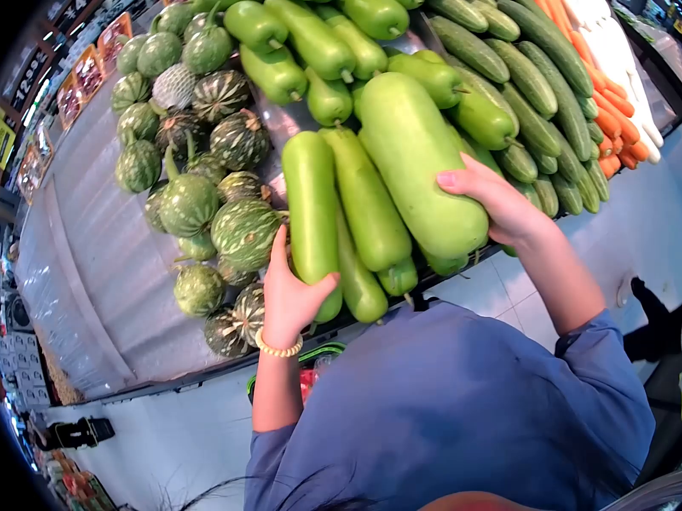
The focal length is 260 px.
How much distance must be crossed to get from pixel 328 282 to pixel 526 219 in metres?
0.23

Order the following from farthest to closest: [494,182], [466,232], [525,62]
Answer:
[525,62], [466,232], [494,182]

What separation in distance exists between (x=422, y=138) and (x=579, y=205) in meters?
0.43

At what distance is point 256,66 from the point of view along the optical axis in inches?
12.37

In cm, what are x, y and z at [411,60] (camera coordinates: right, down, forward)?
(9.4, -28.1, 29.0)

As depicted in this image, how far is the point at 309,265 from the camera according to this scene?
1.094ft

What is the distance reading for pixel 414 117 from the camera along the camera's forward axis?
0.20m

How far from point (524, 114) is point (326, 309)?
43.3 cm

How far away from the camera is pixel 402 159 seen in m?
0.21

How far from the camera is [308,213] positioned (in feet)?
1.11

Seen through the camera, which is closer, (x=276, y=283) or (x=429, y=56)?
(x=276, y=283)

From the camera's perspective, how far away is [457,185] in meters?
0.19

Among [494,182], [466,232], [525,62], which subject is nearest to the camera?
[494,182]

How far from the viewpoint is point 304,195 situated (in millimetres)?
340

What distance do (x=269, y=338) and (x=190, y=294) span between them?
18.6 cm

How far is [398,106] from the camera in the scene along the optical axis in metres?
0.20

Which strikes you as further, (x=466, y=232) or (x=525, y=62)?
(x=525, y=62)

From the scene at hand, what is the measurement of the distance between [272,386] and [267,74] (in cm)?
43.6

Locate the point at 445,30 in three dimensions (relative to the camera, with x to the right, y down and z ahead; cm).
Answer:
(17.6, -41.0, 31.4)

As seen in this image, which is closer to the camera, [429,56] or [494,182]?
[494,182]

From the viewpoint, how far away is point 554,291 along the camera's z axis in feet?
0.74

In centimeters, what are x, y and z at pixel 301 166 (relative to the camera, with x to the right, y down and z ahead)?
(-5.4, -11.9, 33.6)

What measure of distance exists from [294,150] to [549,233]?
328 millimetres
